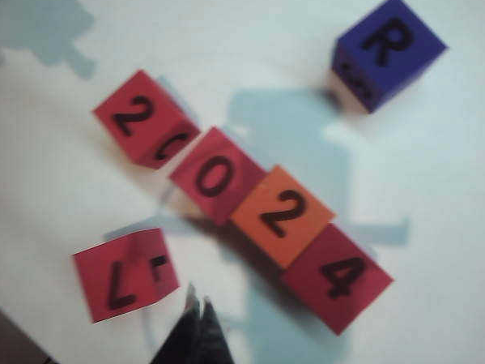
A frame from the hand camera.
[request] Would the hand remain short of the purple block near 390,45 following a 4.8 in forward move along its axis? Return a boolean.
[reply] true
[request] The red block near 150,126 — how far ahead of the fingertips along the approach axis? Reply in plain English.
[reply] 7.0 in more.
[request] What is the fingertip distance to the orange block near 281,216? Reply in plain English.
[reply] Around 6.0 in, I'd say.
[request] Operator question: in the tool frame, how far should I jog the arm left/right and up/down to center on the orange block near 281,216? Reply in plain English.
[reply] Move 1.5 in to the right and 2.9 in down.
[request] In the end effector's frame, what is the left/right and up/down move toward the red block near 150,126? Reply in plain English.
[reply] Aligning the claw with the red block near 150,126 in the gripper's own frame takes 2.2 in to the left and 1.2 in down.
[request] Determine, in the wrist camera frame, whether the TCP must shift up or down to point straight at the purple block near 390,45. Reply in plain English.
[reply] Needs to go up.
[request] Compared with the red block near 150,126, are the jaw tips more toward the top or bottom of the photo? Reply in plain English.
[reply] The jaw tips are nearer the bottom of the photo than the red block near 150,126.
